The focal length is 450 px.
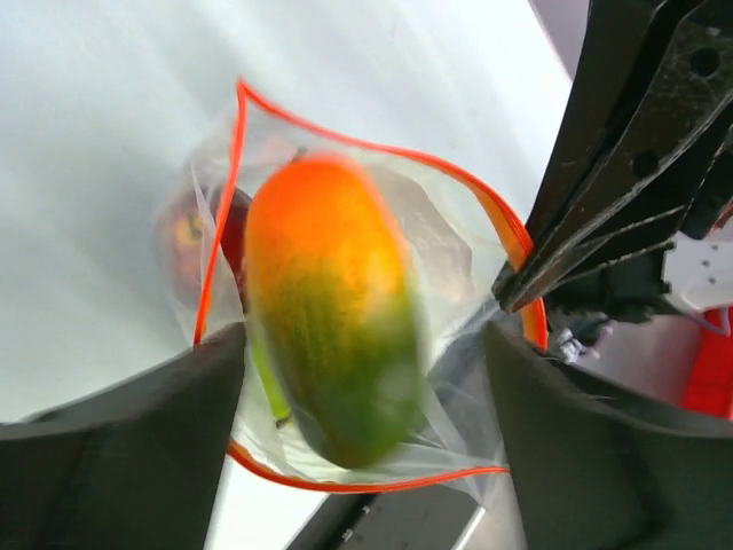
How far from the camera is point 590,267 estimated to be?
0.19m

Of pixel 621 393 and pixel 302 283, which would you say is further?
pixel 302 283

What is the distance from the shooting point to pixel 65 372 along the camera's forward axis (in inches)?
11.68

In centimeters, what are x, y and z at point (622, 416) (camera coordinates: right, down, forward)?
(4.0, 2.3, 7.0)

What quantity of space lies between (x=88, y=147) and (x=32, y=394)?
171mm

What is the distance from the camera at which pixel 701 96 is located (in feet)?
0.43

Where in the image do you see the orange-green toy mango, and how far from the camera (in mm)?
[332,309], 142 mm

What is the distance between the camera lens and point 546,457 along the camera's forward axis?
0.319 ft

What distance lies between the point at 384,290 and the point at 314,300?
0.074ft

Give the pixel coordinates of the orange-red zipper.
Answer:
(378, 147)

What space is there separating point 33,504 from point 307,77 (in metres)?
0.41

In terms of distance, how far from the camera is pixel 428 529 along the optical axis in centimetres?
44.9

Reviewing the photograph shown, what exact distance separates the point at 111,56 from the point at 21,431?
0.35 m

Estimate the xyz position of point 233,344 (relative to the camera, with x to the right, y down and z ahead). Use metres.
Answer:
(-0.041, 0.022, 0.134)

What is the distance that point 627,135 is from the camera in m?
0.15

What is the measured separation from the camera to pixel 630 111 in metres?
0.15

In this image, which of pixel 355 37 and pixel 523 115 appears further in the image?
pixel 523 115

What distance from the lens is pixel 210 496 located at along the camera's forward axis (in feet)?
0.38

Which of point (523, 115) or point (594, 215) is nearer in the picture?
point (594, 215)
